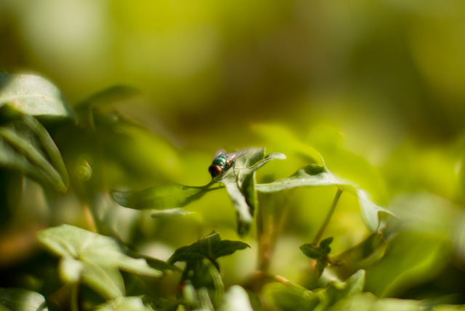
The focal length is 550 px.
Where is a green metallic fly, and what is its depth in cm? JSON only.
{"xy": [224, 162], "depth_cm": 10.8}
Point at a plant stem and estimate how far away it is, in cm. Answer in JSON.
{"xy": [261, 241], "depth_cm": 11.1}
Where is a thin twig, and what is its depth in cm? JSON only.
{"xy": [328, 218], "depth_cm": 11.0}
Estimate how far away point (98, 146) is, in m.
0.12
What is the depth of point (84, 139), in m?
0.12
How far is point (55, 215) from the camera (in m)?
0.13
